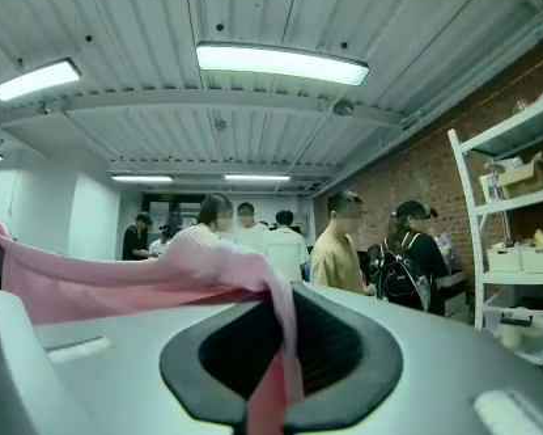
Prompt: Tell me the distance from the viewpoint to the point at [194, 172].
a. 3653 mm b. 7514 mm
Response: a

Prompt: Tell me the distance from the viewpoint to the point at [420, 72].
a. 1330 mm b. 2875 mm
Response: a

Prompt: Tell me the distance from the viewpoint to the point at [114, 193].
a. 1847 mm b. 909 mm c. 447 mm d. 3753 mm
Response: d

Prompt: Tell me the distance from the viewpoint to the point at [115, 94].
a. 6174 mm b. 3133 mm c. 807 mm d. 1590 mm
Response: d

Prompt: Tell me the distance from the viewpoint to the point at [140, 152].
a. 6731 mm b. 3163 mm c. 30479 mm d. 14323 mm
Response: b

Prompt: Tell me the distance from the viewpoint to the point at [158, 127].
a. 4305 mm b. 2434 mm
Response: b

